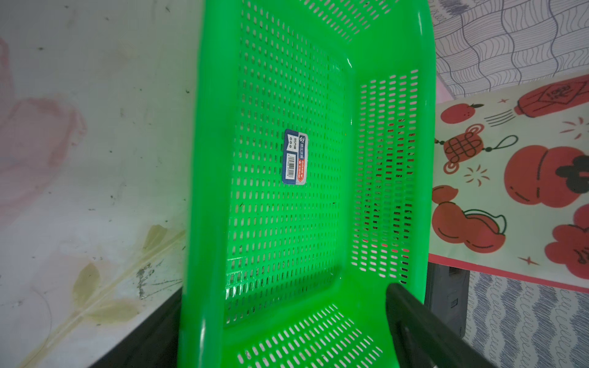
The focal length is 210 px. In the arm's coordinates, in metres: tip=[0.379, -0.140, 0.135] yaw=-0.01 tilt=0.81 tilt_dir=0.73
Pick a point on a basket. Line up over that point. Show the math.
Basket: pixel (324, 69)
Going straight down, the gripper lands at: (212, 244)
Gap right in the picture ≈ 0.118 m
Gap up in the picture ≈ 0.177 m
Picture right, in the arm's axes = (cos(yaw), sin(yaw)) = (cos(-0.01), sin(-0.01)) = (1.000, -0.010)
Picture up, in the arm's axes = (-sin(yaw), cos(yaw)) = (0.010, 1.000)
Move = gap right × picture right + gap up × picture up = 0.118 × (1.000, -0.010) + 0.177 × (0.010, 1.000) = (0.120, 0.176) m
New position = tip + move = (0.379, -0.140) + (0.120, 0.176) = (0.499, 0.036) m
Length of the move = √(0.120² + 0.176²) = 0.213 m
Lined up to begin with (within 0.02 m)? 0.213 ≥ 0.02, so no
